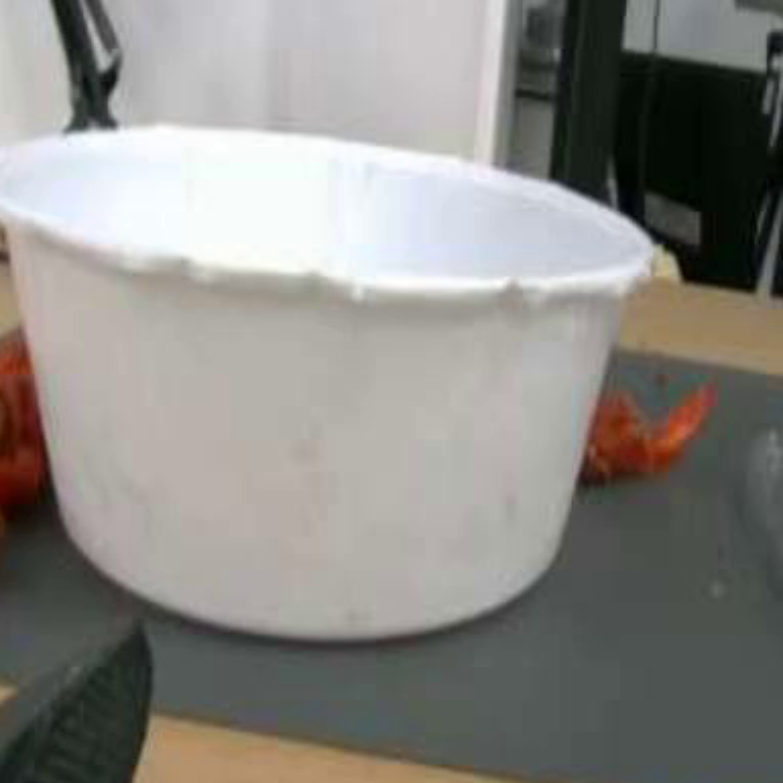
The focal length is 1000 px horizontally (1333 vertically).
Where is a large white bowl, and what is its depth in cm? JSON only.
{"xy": [322, 354], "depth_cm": 26.2}
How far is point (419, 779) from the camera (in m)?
0.263
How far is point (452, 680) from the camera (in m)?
0.301
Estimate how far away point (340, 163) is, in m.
0.452
